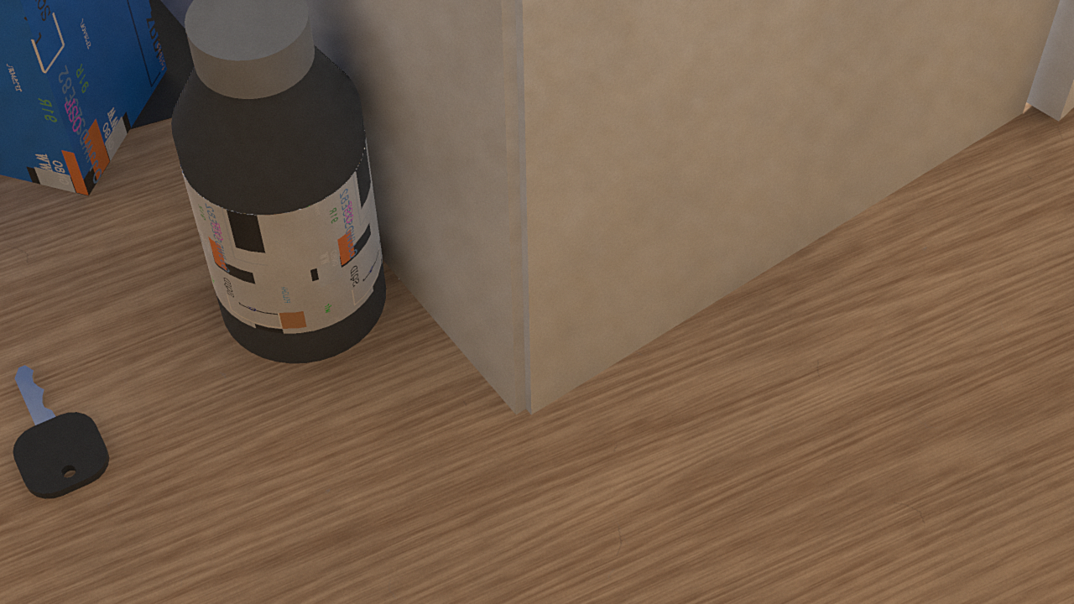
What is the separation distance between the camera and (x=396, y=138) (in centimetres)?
43.2

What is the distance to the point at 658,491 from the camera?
1.463ft

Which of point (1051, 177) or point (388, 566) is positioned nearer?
point (388, 566)

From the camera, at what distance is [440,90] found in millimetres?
389

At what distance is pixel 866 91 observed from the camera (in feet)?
1.49

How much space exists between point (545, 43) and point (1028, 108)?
0.24 metres

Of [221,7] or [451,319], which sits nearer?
[221,7]

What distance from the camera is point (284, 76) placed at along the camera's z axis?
1.304 ft

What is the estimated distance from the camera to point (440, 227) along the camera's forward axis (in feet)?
1.44

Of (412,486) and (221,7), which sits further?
(412,486)

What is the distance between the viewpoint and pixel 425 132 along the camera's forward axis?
41.1cm

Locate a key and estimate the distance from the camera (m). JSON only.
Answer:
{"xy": [56, 445], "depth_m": 0.453}

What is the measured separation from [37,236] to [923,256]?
27.0 cm

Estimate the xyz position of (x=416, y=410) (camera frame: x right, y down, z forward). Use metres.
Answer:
(-0.034, 0.031, 0.462)

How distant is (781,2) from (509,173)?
80 mm

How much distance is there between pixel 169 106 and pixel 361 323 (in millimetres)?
116

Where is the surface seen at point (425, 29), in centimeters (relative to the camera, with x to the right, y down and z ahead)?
(-2.6, -6.3, 37.8)

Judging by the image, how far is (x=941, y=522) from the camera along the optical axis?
1.442 feet
